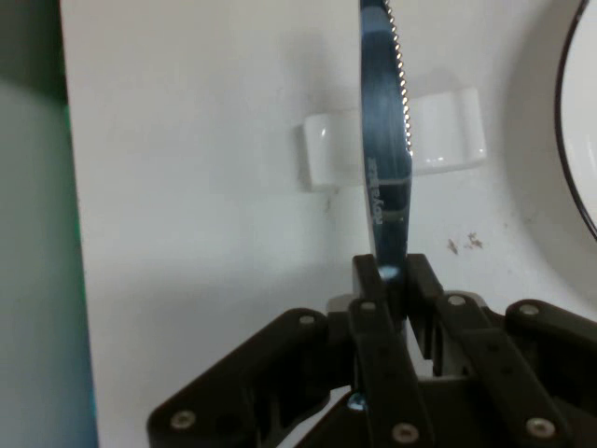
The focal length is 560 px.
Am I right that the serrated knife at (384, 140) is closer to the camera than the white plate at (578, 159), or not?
Yes

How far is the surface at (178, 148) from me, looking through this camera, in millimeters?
271 mm

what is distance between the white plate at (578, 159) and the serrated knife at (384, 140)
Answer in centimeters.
8.9 cm

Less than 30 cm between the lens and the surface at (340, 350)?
Yes

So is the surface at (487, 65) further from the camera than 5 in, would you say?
Yes

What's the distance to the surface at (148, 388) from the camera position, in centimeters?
26.8 cm

